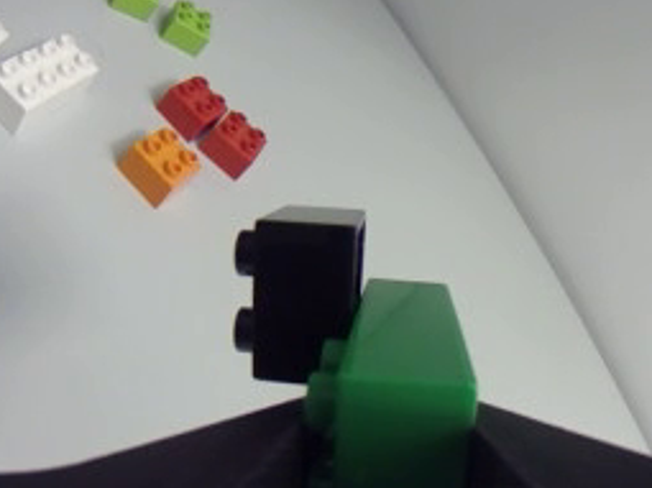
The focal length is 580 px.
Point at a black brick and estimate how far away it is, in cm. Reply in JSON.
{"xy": [300, 295], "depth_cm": 10.6}
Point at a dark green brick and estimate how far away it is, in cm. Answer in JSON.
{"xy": [395, 425], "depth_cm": 7.6}
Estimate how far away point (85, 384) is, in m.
0.205
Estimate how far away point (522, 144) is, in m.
0.761
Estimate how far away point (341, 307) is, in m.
0.107
